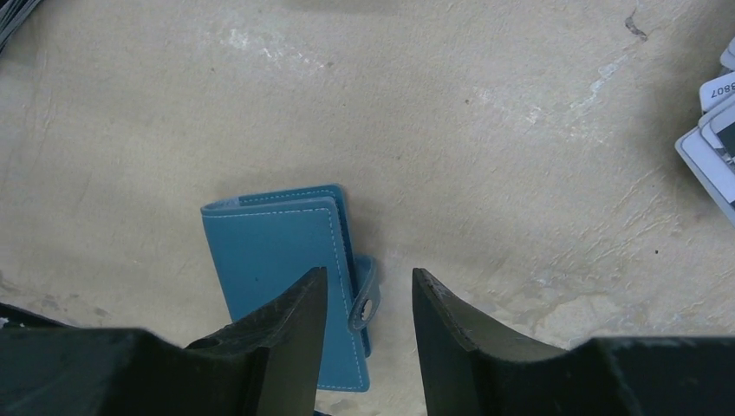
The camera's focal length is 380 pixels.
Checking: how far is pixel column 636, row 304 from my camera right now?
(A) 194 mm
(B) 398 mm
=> A
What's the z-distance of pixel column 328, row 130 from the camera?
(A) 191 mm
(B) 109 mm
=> A
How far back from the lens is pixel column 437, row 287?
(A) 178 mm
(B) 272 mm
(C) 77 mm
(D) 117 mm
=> D
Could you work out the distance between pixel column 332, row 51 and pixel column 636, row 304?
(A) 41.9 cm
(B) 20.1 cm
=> B
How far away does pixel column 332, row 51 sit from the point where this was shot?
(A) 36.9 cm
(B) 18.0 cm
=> B
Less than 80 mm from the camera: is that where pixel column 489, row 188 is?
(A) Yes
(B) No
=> B
